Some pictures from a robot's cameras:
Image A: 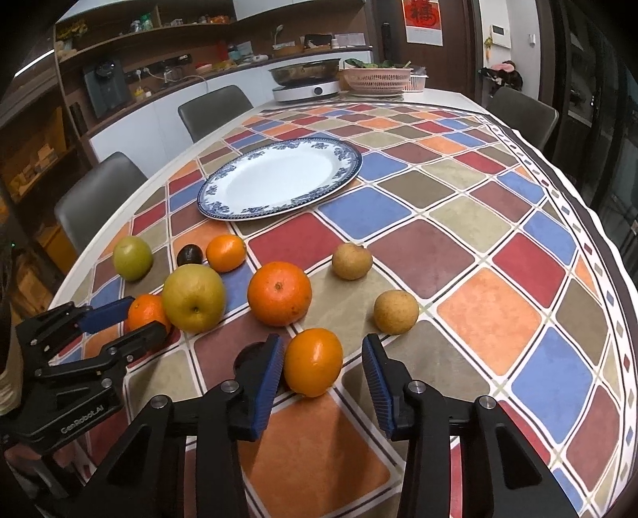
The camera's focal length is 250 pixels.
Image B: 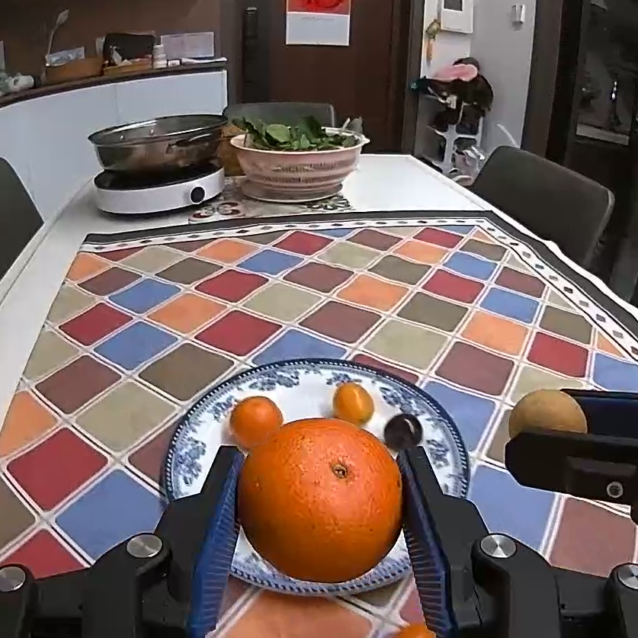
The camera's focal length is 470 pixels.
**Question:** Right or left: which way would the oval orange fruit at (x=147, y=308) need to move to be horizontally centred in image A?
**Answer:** Right

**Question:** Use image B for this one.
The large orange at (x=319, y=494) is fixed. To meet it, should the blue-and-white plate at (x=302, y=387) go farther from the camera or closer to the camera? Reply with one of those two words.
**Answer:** Closer

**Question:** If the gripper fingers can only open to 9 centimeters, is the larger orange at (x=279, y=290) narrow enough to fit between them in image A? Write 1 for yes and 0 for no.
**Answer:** 1

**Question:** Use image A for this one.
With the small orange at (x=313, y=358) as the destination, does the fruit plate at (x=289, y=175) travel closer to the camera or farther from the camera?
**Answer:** Closer

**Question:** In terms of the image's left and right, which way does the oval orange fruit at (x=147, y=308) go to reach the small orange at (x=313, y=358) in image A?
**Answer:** Right

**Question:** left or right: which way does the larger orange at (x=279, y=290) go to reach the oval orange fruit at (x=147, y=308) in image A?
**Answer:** Left

